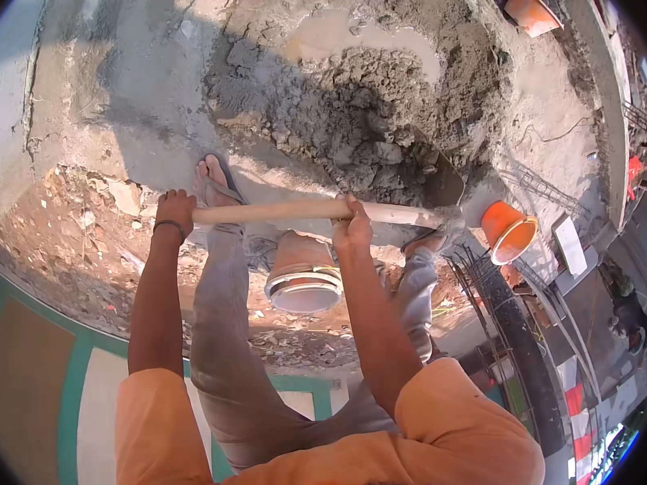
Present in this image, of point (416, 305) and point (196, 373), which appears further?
point (416, 305)

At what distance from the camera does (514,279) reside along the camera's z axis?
1.488m

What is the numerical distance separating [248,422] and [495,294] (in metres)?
1.489

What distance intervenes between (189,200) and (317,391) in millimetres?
2573

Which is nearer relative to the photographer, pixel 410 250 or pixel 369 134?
pixel 369 134

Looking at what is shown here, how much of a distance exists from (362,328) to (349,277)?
0.306 ft

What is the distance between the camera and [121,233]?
0.880m

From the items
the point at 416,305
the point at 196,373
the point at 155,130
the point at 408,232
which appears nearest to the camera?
the point at 196,373

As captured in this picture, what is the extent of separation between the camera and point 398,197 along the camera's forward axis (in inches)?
34.98

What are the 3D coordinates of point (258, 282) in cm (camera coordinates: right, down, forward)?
(-33.7, 21.1, 125.4)

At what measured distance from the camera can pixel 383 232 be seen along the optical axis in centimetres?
88.3

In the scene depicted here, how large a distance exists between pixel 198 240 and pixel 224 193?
1.445 ft

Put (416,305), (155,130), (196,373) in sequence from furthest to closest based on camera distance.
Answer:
(416,305) > (155,130) > (196,373)

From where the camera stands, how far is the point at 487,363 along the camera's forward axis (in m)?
2.849

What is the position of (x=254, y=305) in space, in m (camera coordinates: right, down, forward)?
(-0.408, 0.372, 1.398)

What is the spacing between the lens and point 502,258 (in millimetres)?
842

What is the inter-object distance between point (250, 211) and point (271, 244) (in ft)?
1.876

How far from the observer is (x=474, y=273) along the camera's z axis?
1084 millimetres

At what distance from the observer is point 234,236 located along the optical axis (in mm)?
573

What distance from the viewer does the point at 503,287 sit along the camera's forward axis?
1.264m

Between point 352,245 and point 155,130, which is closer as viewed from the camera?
point 352,245

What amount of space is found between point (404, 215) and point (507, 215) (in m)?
0.564

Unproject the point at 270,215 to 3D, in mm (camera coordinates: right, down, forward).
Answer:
(-102, -51, 468)
